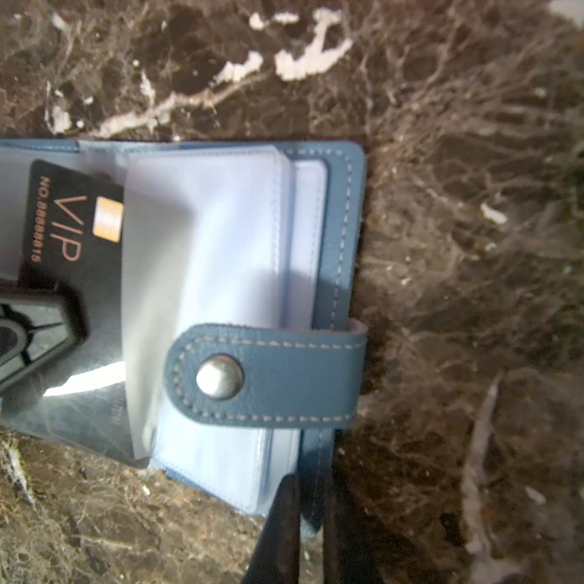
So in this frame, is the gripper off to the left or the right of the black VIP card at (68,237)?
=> Right
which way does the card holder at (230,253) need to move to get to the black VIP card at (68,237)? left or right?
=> Left
